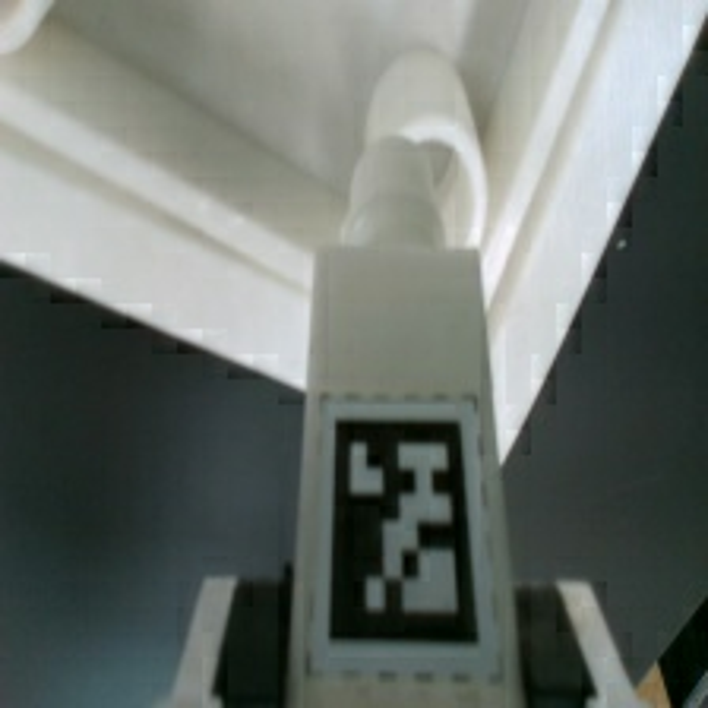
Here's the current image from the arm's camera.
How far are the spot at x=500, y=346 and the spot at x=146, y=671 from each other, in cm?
21.1

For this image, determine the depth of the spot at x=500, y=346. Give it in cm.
15.3

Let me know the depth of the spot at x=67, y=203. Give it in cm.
13.2

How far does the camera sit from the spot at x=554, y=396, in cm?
20.1

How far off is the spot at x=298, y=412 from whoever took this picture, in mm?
198

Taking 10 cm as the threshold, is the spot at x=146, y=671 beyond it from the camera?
yes

